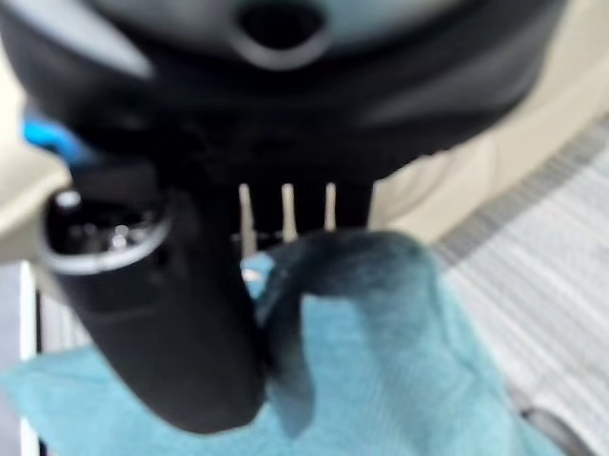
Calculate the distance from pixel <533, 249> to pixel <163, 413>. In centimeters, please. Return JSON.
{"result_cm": 55.2}
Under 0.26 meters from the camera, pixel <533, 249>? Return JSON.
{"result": false}
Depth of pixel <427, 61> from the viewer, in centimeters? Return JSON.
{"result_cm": 4.6}
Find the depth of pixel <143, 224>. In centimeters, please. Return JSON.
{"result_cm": 6.5}
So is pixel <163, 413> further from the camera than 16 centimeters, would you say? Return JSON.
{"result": false}
